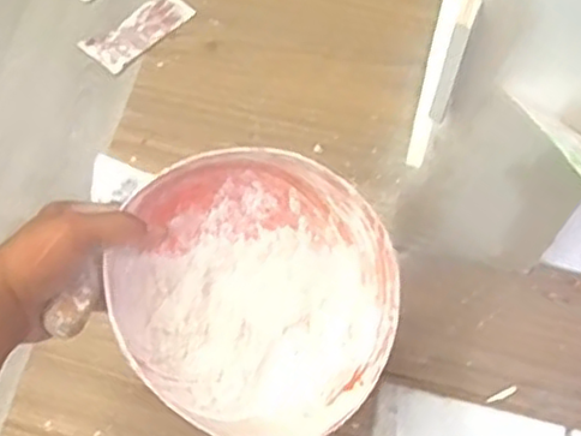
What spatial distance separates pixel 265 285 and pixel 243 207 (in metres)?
0.063

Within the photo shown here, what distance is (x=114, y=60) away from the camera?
0.876 m

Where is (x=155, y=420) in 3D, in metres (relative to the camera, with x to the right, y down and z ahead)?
(-0.124, 0.187, 0.728)

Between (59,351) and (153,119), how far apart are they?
0.264m

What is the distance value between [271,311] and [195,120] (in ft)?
1.018

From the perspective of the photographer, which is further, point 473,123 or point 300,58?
point 300,58

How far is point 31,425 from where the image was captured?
0.731 metres

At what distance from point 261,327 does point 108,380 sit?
0.688 feet

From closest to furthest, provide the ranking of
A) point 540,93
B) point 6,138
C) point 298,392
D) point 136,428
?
point 540,93
point 298,392
point 136,428
point 6,138

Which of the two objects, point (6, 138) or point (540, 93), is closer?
point (540, 93)

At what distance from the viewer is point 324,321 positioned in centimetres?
62.7

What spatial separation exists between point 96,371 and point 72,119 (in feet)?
0.889

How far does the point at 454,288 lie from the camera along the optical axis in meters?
0.765

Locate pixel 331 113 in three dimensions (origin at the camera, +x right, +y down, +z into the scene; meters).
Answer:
(0.045, -0.112, 0.848)

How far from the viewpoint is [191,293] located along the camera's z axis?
58.8 cm

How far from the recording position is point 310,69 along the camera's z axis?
2.858 ft

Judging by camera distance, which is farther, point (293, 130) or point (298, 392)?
point (293, 130)

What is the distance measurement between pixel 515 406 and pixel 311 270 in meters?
0.251

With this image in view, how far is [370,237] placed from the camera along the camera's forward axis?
60.4cm

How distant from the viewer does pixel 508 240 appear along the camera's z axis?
67.9 cm

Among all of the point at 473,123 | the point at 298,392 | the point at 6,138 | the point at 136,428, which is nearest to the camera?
the point at 473,123

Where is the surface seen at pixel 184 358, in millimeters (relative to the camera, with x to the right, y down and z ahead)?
(-78, 103, 583)

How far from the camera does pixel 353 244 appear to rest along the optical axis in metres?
0.632
